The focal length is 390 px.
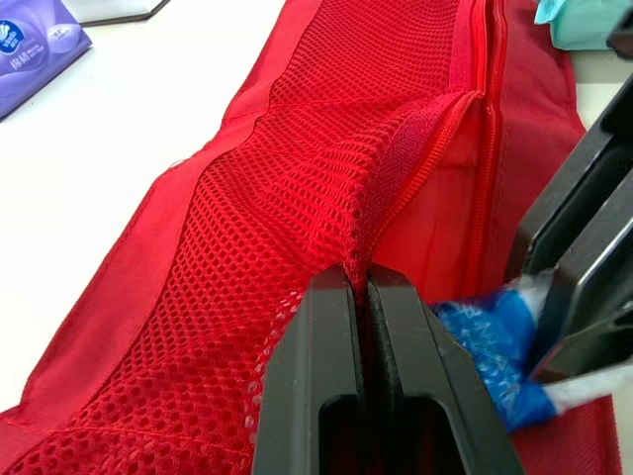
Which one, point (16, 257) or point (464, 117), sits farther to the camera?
point (16, 257)

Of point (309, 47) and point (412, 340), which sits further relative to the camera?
point (309, 47)

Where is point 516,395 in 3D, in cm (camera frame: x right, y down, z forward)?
(4.4, 3.5, 8.6)

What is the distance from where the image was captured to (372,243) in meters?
0.093

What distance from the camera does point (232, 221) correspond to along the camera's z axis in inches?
5.57

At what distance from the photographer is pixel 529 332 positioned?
89 millimetres

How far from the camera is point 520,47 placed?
0.627 feet

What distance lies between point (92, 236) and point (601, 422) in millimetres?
241

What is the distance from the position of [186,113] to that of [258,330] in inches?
8.39

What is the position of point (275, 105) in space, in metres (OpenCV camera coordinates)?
(-0.023, -0.069, 0.200)

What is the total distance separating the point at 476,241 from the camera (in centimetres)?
12.8

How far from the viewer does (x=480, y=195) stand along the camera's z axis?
13.4 cm

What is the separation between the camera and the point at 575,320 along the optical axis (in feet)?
0.264

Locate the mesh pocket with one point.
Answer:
(276, 198)

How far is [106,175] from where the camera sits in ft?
0.837

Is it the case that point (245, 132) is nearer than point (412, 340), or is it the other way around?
point (412, 340)

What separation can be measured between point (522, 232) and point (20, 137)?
41.2cm
